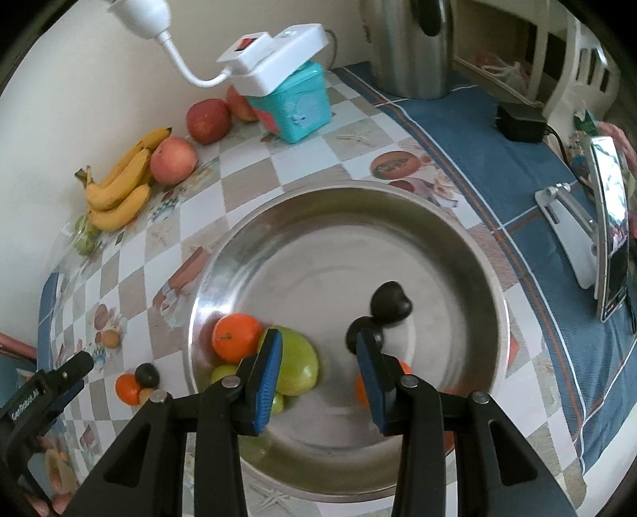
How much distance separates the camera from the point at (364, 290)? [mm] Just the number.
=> 180
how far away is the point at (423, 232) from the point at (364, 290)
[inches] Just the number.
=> 2.5
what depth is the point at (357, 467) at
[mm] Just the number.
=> 124
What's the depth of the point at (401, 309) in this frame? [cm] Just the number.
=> 14.8
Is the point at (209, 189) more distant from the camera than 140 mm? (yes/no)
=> Yes
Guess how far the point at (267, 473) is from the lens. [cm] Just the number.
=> 11.9
